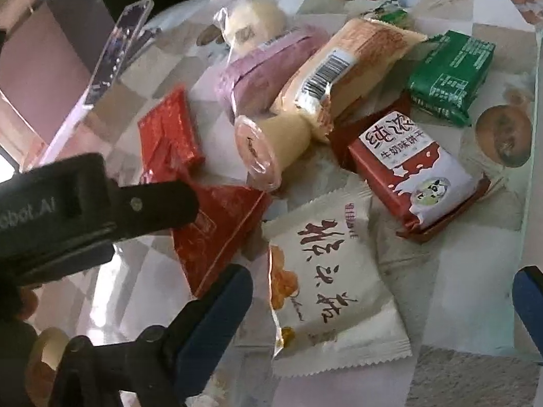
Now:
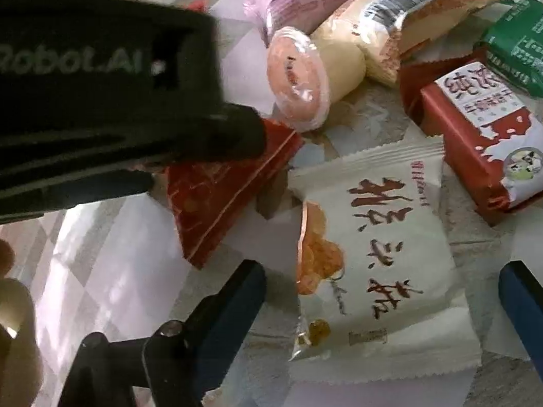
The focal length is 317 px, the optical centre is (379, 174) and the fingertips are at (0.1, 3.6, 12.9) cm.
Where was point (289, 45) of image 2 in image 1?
[246, 128]
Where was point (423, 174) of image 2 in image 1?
[354, 212]
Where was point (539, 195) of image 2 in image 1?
[450, 214]
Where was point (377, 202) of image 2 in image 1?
[318, 239]
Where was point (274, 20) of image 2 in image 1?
[238, 103]
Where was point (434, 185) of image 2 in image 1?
[362, 220]
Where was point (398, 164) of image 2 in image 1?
[335, 208]
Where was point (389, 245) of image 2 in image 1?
[329, 269]
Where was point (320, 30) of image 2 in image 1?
[275, 104]
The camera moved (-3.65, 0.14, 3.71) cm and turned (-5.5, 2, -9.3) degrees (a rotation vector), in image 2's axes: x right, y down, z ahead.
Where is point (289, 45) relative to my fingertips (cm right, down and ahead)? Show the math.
Same point in image 1: (246, 128)
Lens distortion: too large to triangulate
Estimated depth ≈ 12.4 cm
Right of the camera ≈ -3.9 cm
Down from the camera ≈ -5.5 cm
From the fingertips = (right, down, depth) - fingertips = (-3.9, -5.5, 12.4) - (0.1, 3.6, 12.9) = (-4.0, -9.1, -0.5) cm
If I closed now, would that point be between the fingertips? no
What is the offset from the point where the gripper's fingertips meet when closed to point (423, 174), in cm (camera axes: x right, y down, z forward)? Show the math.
Same point in image 1: (354, 212)
Lens distortion: small
Without the rotation = (354, 212) rotated by (5.5, -2, 9.3) degrees = (340, 176)
Disparity in x = 340 - 423 = -83 px
Pixels from centre = 340 - 379 = -39 px
Depth = (focal length × move right - pixels from centre × move ahead) / disparity = (317 × (-3.65) - (-39) × 3.71) / (-83) = (-1157.05 - (-144.69)) / (-83) = -1012.36 / (-83) = 12.2 cm
Right of the camera = (x - centre x) × depth / focal length = (423 - 379) × 12.2 / 317 = 1.7 cm
Down from the camera = (y - centre y) × depth / focal length = (174 - 174) × 12.2 / 317 = 0.0 cm
From the fingertips = (right, down, depth) - fingertips = (1.7, 0.0, 12.2) - (0.1, 3.6, 12.9) = (1.6, -3.6, -0.7) cm
If I closed now, would that point be between the fingertips? no
